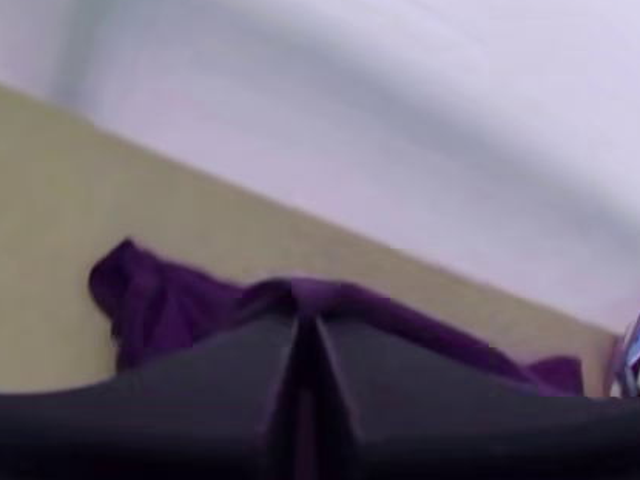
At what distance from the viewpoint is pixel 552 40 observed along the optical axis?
1.438ft

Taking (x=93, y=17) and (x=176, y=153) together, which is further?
(x=176, y=153)

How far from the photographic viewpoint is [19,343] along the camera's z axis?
13.28 inches

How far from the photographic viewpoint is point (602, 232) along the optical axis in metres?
0.657

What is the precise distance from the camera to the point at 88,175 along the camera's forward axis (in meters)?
0.438

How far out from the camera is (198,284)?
1.344 feet

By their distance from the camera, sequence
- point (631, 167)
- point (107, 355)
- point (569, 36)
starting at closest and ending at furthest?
point (107, 355) → point (569, 36) → point (631, 167)

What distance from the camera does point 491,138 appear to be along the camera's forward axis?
537 millimetres

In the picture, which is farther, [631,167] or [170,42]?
[631,167]

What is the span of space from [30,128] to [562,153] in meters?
0.551

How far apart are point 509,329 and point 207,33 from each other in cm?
48.1

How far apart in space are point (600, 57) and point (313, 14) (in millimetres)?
284

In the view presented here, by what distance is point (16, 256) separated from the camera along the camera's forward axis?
1.201 feet

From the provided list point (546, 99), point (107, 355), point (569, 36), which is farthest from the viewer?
point (546, 99)

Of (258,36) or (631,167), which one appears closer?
(258,36)

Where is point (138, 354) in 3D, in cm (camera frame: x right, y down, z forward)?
(-13.0, 8.4, 36.2)

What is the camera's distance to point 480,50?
0.455 m

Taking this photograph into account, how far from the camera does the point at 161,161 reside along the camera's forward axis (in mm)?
487

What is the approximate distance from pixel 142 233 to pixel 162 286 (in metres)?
0.067

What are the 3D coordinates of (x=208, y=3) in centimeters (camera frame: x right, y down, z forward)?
(-9.7, -20.5, 42.6)

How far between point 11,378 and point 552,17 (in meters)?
0.532

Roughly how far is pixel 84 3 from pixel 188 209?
218 millimetres

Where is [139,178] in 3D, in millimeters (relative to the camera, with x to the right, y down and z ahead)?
(-165, -54, 465)
